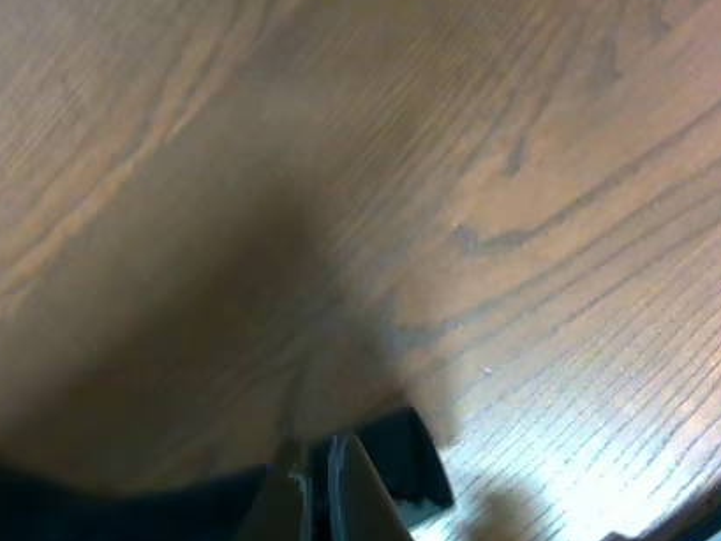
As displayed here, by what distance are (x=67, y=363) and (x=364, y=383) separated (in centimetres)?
21.9

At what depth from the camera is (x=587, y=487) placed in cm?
33.6

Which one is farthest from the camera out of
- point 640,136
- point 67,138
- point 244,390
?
point 67,138

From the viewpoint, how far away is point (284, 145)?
374 mm

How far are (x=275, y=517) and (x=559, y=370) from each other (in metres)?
0.302

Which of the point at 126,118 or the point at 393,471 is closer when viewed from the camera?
the point at 393,471

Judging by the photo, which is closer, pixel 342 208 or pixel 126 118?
pixel 342 208

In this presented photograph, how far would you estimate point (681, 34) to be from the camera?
332 millimetres

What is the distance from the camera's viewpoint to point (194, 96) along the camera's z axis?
0.386m

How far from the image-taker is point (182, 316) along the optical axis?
1.265 feet

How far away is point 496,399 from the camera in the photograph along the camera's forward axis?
1.138ft

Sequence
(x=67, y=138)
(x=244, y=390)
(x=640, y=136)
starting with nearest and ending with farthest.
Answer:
(x=640, y=136) → (x=244, y=390) → (x=67, y=138)

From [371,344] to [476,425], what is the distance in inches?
3.12

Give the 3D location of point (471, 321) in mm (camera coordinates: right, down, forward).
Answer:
(66, 31, 351)

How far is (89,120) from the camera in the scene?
0.401 m

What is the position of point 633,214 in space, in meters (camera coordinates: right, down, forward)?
(0.154, -0.032, 0.336)

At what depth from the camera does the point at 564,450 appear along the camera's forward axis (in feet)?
1.113

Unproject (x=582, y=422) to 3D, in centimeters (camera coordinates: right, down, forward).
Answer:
(12.7, 8.7, 33.8)

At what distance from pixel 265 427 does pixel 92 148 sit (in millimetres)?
234

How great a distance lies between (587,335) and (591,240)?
5.5 centimetres

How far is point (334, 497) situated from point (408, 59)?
332mm

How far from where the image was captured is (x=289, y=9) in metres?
0.375

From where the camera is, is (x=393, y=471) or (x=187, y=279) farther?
(x=187, y=279)
